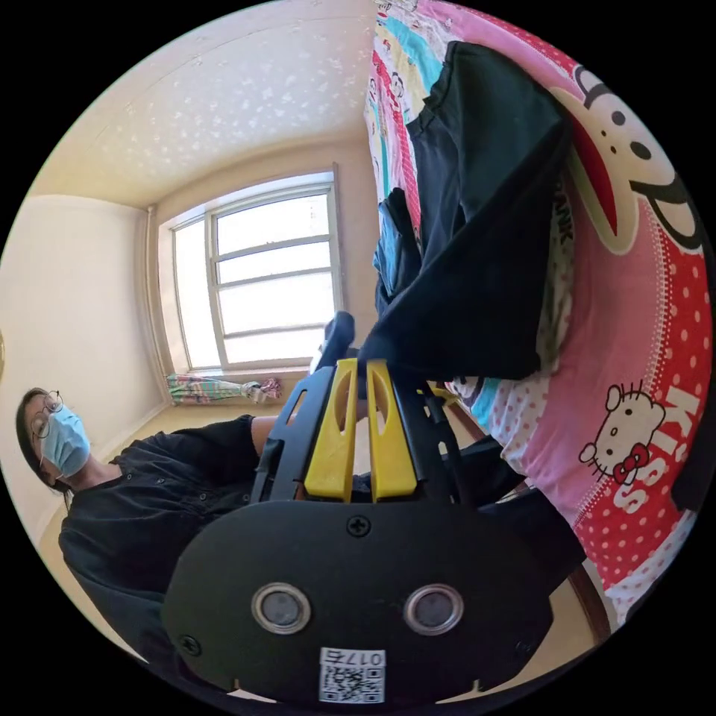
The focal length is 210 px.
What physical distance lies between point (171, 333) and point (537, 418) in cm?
296.2

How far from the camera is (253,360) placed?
206.5 centimetres

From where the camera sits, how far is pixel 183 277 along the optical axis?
5.899 feet

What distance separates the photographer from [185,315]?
1.954 m

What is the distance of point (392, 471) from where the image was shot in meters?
0.064

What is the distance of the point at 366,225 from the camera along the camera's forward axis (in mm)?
1489

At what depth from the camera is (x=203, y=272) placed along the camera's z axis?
1796 millimetres

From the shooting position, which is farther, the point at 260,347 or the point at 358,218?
the point at 260,347

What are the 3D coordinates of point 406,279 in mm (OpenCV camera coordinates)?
(169, -299, 672)

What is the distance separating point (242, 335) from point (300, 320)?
66.8 cm

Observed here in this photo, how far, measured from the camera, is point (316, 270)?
180.1 cm

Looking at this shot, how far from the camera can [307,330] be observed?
2.014 metres

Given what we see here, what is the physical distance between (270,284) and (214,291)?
0.670 metres

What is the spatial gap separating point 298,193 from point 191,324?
6.191 ft

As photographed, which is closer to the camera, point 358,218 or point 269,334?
point 358,218

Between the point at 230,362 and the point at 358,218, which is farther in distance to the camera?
the point at 230,362

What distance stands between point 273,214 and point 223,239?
0.617m

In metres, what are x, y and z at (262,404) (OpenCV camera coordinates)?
(-0.957, 0.388, 1.950)

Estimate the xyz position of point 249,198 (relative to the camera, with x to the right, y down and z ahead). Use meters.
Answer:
(-1.091, -1.687, 1.518)

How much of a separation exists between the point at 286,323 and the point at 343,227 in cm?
104.8

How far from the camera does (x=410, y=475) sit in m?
0.062
